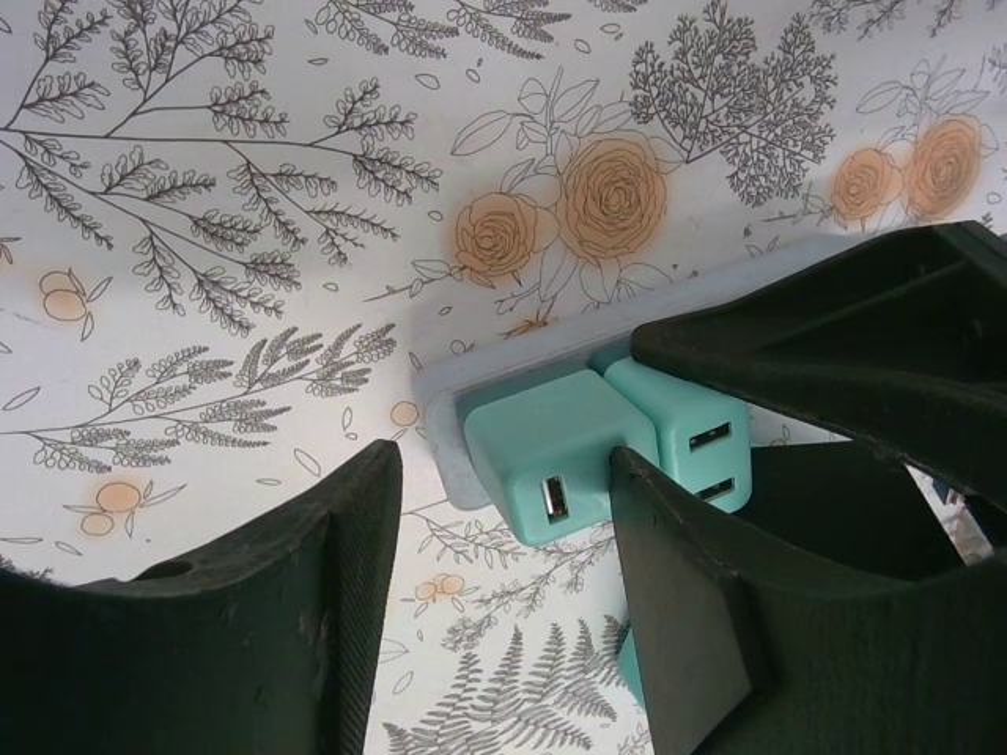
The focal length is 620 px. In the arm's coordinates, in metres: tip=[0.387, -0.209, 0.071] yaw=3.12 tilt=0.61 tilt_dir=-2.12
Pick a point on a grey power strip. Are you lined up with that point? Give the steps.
Grey power strip: at (568, 342)
Going straight down, the gripper lands at: (502, 456)
Error right in the picture ≈ 0.040 m
Error up in the picture ≈ 0.011 m
Picture right, in the arm's axes = (cos(yaw), sin(yaw)) = (cos(3.12), sin(3.12)) = (-1.000, 0.022)
Picture up, in the arm's axes = (-sin(yaw), cos(yaw)) = (-0.022, -1.000)
Move = error right · picture right + error up · picture up = 0.040 · (-1.000, 0.022) + 0.011 · (-0.022, -1.000) = (-0.040, -0.010) m
Goal = tip + move = (0.387, -0.209) + (-0.040, -0.010) = (0.347, -0.219) m
Length of the move = √((-0.040)² + (-0.010)²) = 0.041 m
Lined up (within 0.02 m)? 0.041 ≥ 0.02, so no
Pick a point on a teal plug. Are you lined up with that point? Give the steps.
Teal plug: at (540, 441)
Going straight down, the gripper lands at: (502, 456)
Error right in the picture ≈ 0.009 m
Error up in the picture ≈ 0.003 m
Picture right, in the arm's axes = (cos(yaw), sin(yaw)) = (cos(3.12), sin(3.12)) = (-1.000, 0.022)
Picture up, in the arm's axes = (-sin(yaw), cos(yaw)) = (-0.022, -1.000)
Move = error right · picture right + error up · picture up = 0.009 · (-1.000, 0.022) + 0.003 · (-0.022, -1.000) = (-0.009, -0.003) m
Goal = tip + move = (0.387, -0.209) + (-0.009, -0.003) = (0.378, -0.212) m
Length of the move = √((-0.009)² + (-0.003)²) = 0.009 m
Lined up (within 0.02 m)? 0.009 < 0.02, so yes
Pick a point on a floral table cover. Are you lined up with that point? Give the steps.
Floral table cover: at (274, 205)
Going straight down, the gripper lands at: (502, 456)
Error right in the picture ≈ -0.046 m
Error up in the picture ≈ 0.056 m
Picture right, in the arm's axes = (cos(yaw), sin(yaw)) = (cos(3.12), sin(3.12)) = (-1.000, 0.022)
Picture up, in the arm's axes = (-sin(yaw), cos(yaw)) = (-0.022, -1.000)
Move = error right · picture right + error up · picture up = -0.046 · (-1.000, 0.022) + 0.056 · (-0.022, -1.000) = (0.045, -0.057) m
Goal = tip + move = (0.387, -0.209) + (0.045, -0.057) = (0.432, -0.266) m
Length of the move = √(0.045² + (-0.057)²) = 0.073 m
Lined up (within 0.02 m)? 0.073 ≥ 0.02, so no
